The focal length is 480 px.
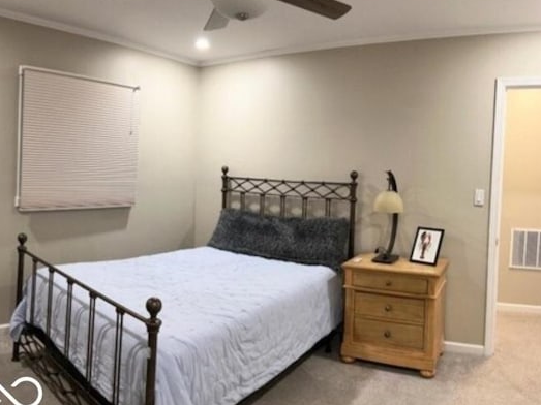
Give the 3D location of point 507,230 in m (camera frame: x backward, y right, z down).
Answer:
(-4.98, 2.45, 0.30)

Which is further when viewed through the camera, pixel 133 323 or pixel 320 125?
pixel 320 125

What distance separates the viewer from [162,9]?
3364 millimetres

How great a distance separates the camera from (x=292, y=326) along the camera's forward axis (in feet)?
9.54

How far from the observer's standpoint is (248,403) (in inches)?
104

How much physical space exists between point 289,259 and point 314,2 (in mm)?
2057

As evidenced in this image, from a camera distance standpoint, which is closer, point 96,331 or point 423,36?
point 96,331

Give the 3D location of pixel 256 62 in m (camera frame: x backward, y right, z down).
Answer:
(-4.55, -0.14, -1.34)

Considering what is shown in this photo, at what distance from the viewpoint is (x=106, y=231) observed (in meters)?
4.24

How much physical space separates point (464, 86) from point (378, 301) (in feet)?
5.82

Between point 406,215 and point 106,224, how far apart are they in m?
2.59

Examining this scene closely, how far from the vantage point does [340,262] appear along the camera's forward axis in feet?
12.3

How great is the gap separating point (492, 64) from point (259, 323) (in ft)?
8.64

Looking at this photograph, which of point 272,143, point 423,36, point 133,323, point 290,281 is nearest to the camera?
point 133,323

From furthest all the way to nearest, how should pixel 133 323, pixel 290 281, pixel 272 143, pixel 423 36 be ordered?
pixel 272 143 → pixel 423 36 → pixel 290 281 → pixel 133 323

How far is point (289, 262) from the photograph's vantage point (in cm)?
378

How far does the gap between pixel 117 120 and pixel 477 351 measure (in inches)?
139

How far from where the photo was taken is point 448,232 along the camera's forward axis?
3748 mm

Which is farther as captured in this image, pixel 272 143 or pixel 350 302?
pixel 272 143

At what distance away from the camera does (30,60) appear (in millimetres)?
3653

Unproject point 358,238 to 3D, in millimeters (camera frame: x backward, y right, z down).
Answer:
(-4030, 741, 302)

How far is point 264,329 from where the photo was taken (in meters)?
2.59

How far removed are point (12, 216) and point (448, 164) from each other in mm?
3399
